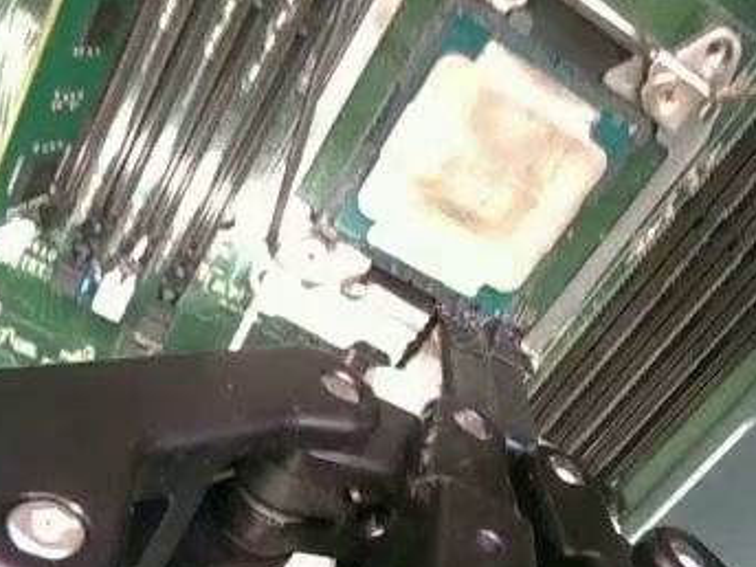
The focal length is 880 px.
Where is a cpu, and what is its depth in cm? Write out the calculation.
Position in the image: (477, 154)
Opposite edges: (419, 269), (548, 76)
Span in the image = √((548 - 419)² + (269 - 76)²) = 232 px
Actual span ≈ 4.9 cm
Distance from the camera = focal length × actual span / span in the image = 880 × 4.9 / 232 = 18.6 cm
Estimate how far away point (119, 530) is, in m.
0.07
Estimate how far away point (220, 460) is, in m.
0.10
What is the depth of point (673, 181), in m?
0.19
